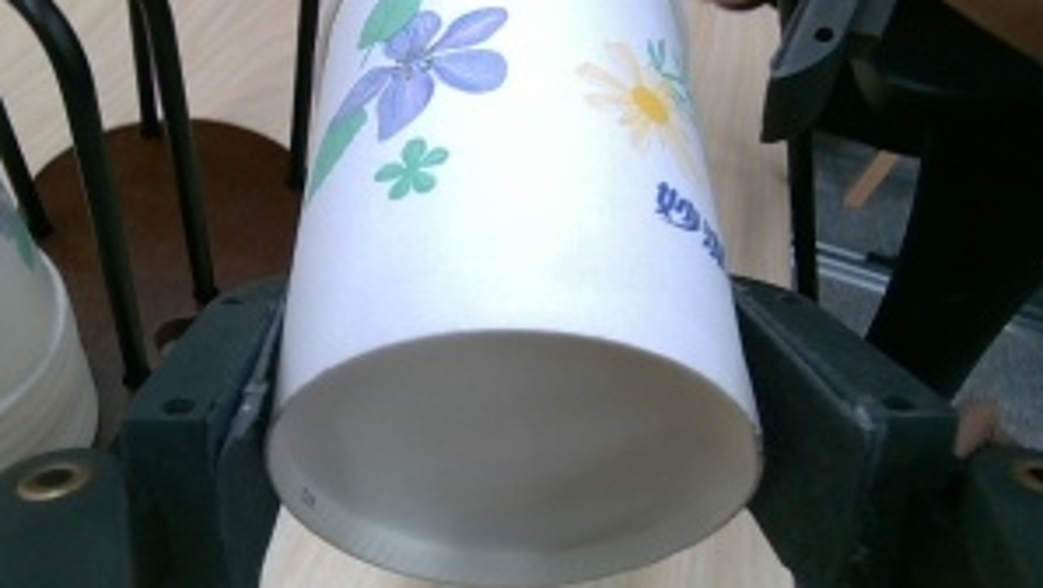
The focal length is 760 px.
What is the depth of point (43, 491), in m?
0.062
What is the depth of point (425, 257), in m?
0.067
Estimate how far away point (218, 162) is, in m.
0.295
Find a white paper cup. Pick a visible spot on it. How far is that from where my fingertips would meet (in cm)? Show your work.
Where the fingertips would meet: at (495, 334), depth ≈ 11.4 cm
White paper cup: at (516, 442), depth ≈ 7.4 cm
Ahead = object depth − fingertip depth = 7.4 − 11.4 = -4.0 cm
Right of the fingertips ≈ -0.1 cm
Down from the fingertips ≈ 0.8 cm
Straight-line distance = √(ahead² + right² + down²) = √((-4.0)² + (-0.1)² + 0.8²) = 4.1 cm
